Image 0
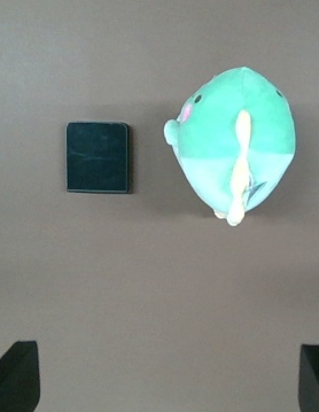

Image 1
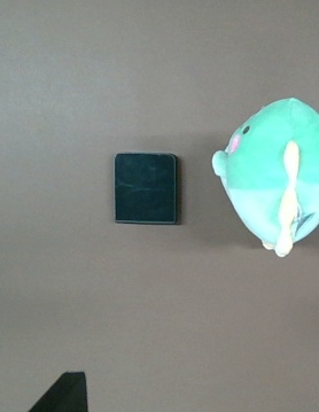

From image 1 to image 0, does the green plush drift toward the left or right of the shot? Left.
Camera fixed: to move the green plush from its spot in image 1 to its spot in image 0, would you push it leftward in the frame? Yes.
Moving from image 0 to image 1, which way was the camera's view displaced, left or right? Left.
